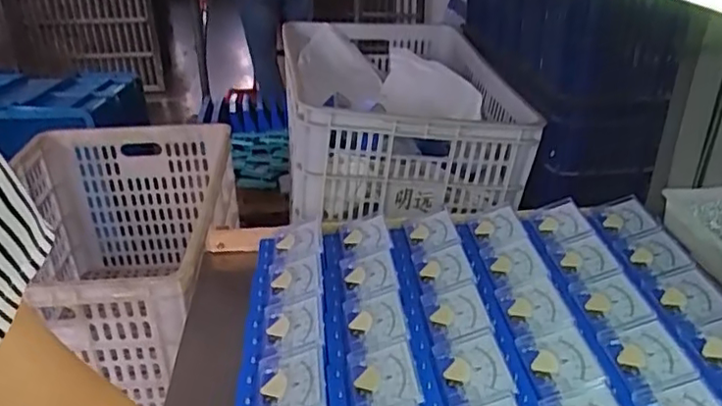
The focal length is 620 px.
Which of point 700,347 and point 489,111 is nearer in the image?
point 700,347

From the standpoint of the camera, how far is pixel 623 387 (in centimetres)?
62.6

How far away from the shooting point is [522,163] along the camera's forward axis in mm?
1005

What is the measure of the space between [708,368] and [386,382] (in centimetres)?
33.5

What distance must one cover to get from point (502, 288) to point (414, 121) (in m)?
0.30

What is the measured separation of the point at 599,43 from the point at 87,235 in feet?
3.71

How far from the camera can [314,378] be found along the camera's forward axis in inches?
24.32

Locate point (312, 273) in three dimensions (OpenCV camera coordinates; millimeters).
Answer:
(-61, 87, 768)

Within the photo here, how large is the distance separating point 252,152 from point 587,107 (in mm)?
1141

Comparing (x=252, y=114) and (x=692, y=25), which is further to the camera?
(x=252, y=114)

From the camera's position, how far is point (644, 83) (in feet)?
2.93

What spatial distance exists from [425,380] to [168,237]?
914 mm

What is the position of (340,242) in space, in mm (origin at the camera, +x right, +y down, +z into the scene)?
(-28, 55, 854)

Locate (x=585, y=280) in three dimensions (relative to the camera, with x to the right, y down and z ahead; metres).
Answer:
(0.279, 0.097, 0.767)

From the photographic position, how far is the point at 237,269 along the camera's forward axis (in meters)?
0.89

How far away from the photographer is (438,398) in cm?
61.6

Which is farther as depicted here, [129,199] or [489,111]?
[129,199]

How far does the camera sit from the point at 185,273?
895 mm

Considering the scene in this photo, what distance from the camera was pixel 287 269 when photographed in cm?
78.4

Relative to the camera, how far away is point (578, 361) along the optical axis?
63.4 centimetres

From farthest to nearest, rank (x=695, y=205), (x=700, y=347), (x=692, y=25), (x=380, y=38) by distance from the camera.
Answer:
(x=380, y=38) > (x=695, y=205) > (x=692, y=25) > (x=700, y=347)

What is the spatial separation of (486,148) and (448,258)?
10.25 inches

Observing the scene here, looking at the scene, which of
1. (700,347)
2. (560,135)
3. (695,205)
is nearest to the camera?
(700,347)
